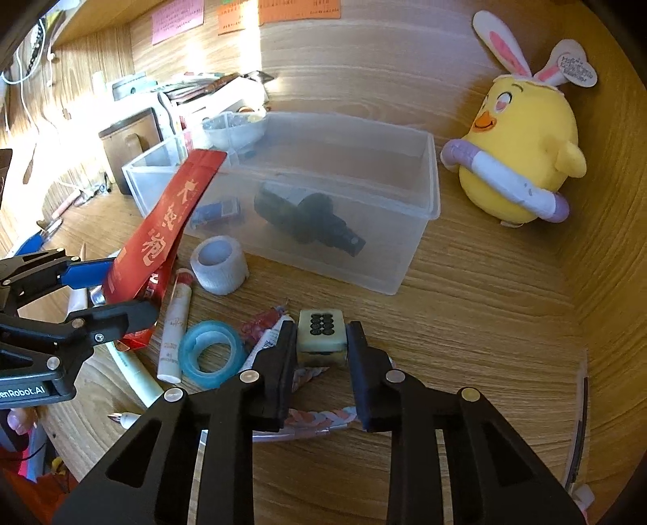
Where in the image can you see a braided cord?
(319,418)

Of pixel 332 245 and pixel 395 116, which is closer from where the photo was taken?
pixel 332 245

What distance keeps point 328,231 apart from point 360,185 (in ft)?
0.48

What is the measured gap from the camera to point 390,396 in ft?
0.23

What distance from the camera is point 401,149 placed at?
0.755 feet

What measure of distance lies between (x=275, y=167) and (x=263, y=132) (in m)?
0.05

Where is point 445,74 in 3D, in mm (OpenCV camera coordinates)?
(171, -262, 230)

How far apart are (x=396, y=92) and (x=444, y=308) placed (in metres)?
0.30

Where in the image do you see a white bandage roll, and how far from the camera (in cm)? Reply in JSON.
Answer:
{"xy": [220, 265], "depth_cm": 15.5}

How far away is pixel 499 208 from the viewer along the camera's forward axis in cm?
19.9

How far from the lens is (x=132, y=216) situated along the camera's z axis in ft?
0.81

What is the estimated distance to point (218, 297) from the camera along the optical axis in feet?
0.55

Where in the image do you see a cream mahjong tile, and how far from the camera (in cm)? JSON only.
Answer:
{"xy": [322, 327], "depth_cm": 12.0}

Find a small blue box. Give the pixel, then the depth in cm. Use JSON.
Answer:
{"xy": [216, 210], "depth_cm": 16.9}

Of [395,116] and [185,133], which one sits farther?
[395,116]

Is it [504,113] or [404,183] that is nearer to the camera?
[504,113]

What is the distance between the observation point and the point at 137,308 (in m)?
0.11

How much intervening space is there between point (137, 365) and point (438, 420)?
6.30 inches

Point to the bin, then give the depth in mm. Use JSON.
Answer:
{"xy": [404, 250], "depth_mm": 135}

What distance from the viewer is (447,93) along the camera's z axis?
250mm

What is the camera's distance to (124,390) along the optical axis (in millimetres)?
112

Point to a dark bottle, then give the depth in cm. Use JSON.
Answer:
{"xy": [311, 222], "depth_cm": 14.6}

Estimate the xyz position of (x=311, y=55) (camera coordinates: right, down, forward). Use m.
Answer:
(-0.012, -0.311, 0.269)
